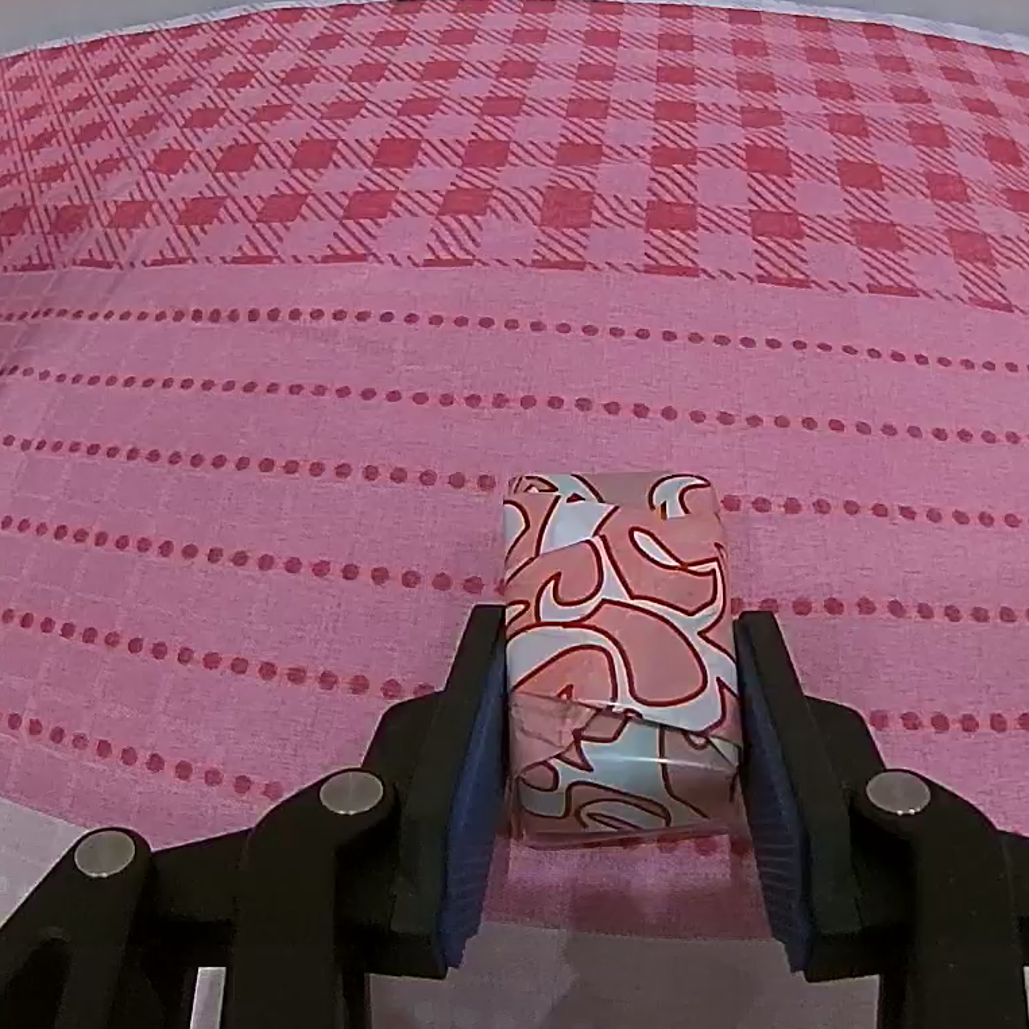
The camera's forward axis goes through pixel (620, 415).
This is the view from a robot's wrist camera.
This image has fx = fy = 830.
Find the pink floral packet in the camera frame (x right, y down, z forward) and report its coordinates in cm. (0.0, 2.6, 10.7)
